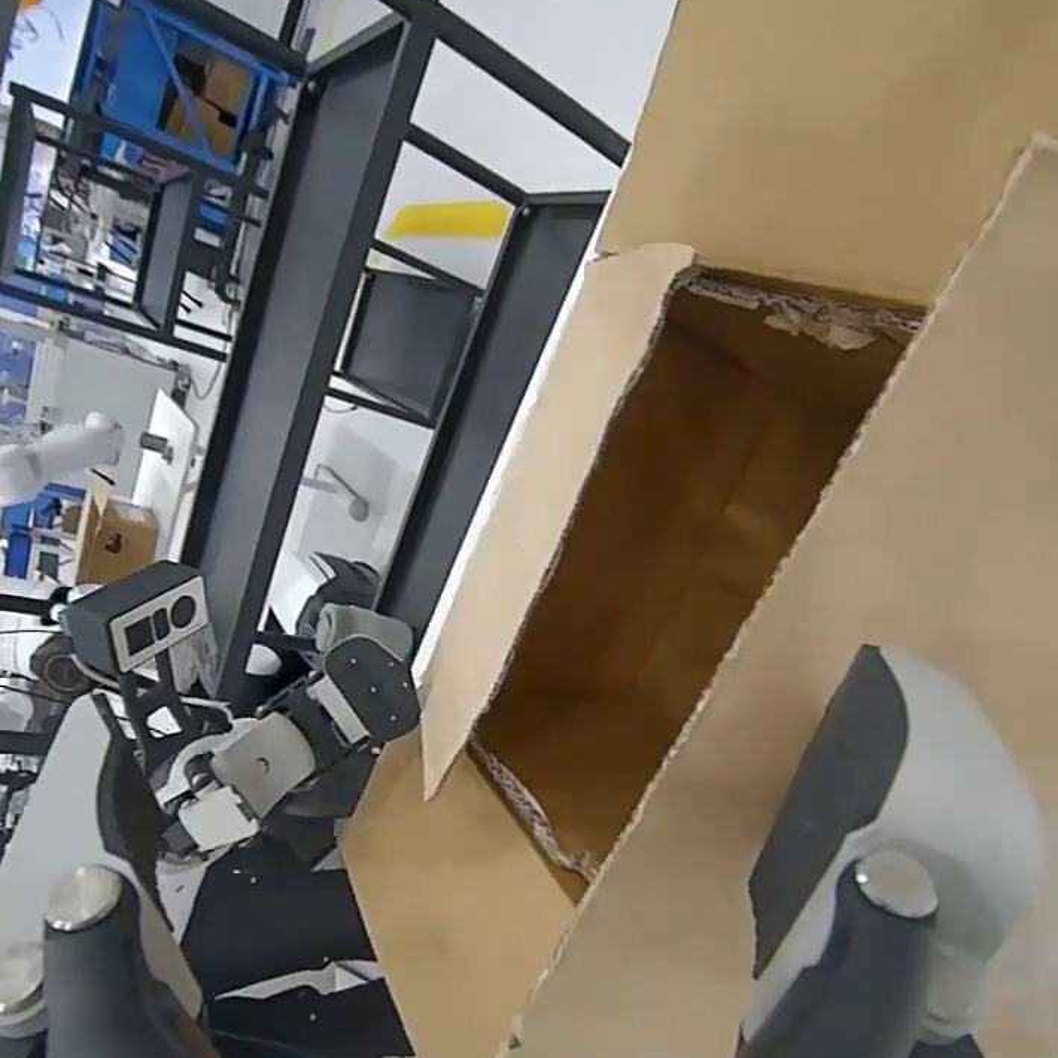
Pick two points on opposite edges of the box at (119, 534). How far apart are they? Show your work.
Physical size ≈ 20.5 cm
Edge pixels: (78, 530), (158, 538)
Size in pixels = sqrt((158 - 78)^2 + (538 - 530)^2) = 80 px
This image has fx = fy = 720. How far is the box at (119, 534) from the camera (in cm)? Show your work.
Depth = focal length * physical size / size in pixels = 720 * 20.5 / 80 = 184.5 cm
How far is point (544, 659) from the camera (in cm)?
43.1
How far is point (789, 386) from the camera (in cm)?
37.8
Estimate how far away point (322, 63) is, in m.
0.789
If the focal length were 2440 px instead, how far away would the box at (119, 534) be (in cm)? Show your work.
Depth = focal length * physical size / size in pixels = 2440 * 20.5 / 80 = 625.2 cm
